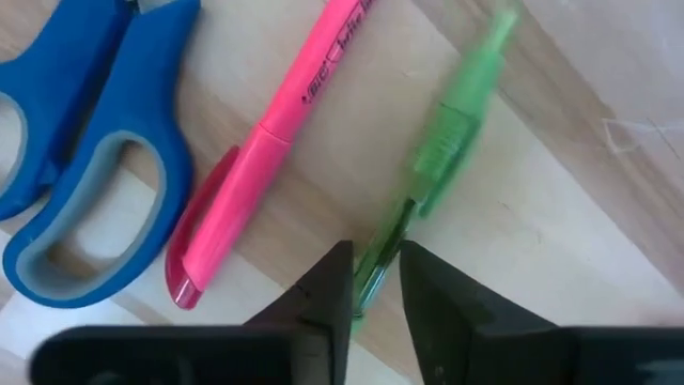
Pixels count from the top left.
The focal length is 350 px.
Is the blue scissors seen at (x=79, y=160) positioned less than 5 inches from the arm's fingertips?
yes
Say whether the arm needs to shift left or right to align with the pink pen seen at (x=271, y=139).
left
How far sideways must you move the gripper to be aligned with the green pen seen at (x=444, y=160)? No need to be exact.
right: 0.02 metres
